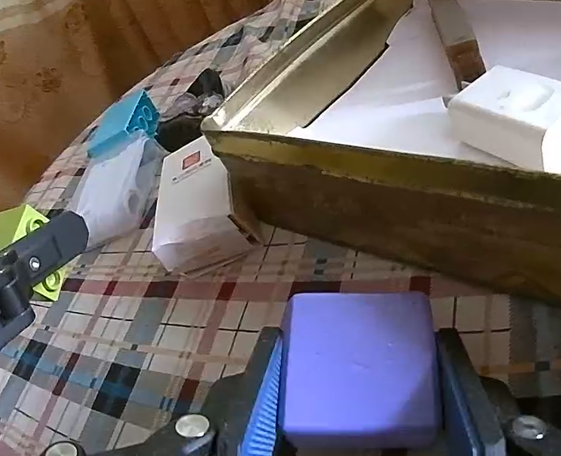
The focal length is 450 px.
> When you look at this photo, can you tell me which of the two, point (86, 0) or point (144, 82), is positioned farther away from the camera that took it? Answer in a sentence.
Point (86, 0) lies farther out.
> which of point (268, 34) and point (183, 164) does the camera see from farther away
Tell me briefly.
Point (268, 34), by depth.
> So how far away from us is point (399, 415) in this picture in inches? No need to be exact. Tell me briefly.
4 inches.
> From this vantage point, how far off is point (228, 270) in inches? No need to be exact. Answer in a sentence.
It's about 8 inches away.
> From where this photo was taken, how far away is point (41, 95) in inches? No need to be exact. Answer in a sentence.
It's about 42 inches away.
